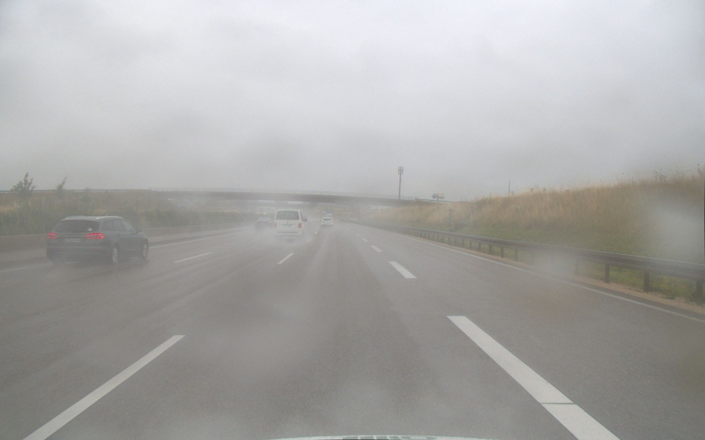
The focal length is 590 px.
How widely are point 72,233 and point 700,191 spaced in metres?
21.4

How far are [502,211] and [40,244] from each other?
117 ft

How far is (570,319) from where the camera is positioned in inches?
356

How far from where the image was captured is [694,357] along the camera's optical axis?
6.65 meters

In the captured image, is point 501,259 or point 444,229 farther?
point 444,229

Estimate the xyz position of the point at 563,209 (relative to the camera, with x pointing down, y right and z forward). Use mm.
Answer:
(-337, 11167, 32340)

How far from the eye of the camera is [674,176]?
25.4 meters

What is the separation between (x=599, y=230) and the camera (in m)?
26.0

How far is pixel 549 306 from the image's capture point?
10.6 m

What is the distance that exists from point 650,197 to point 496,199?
1060 inches

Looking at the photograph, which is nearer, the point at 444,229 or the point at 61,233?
the point at 61,233

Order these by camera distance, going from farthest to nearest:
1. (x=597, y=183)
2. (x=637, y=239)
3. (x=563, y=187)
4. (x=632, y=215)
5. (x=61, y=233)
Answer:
1. (x=563, y=187)
2. (x=597, y=183)
3. (x=632, y=215)
4. (x=637, y=239)
5. (x=61, y=233)

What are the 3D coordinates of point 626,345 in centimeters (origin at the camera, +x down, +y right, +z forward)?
(149, 325, 717)

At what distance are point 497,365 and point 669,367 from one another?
182 centimetres

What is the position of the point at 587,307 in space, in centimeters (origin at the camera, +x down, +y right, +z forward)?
(153, 405, 1046)

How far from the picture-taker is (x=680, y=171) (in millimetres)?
24398

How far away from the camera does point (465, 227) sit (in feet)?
168

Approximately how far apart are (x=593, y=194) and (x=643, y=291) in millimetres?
19297

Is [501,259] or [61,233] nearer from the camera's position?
[61,233]

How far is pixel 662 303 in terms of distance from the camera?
10855 millimetres

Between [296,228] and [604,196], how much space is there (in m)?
17.7

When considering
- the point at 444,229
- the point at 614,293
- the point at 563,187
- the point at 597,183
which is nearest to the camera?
the point at 614,293

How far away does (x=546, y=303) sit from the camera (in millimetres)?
10887
